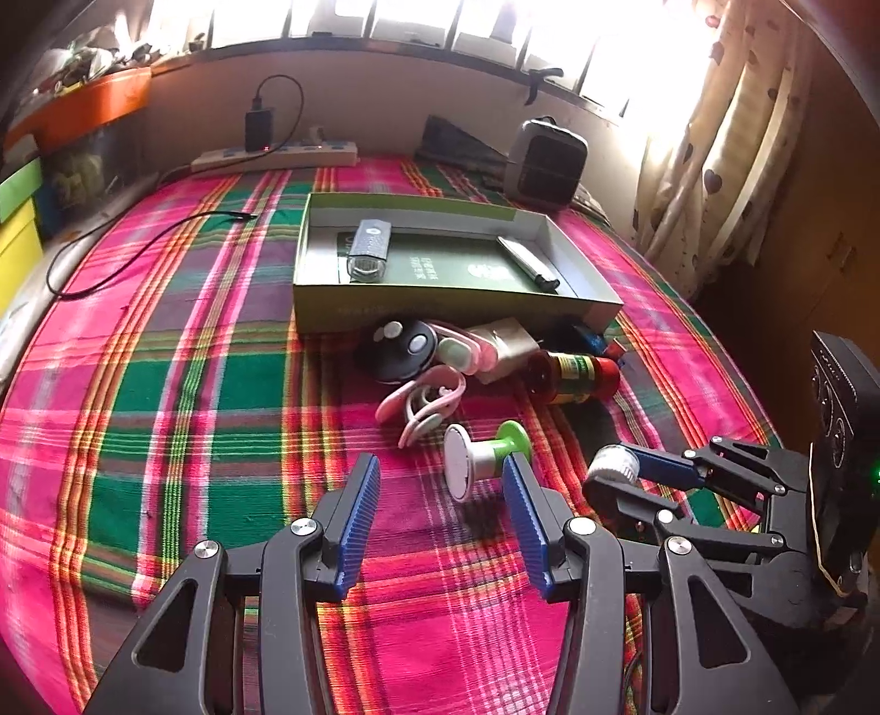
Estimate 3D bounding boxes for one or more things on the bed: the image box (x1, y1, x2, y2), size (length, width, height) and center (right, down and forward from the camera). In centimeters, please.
1. black round gadget: [355, 318, 438, 384]; [3.8, 3.4, 2.6]; [-2.2, -0.2, 18.0] cm

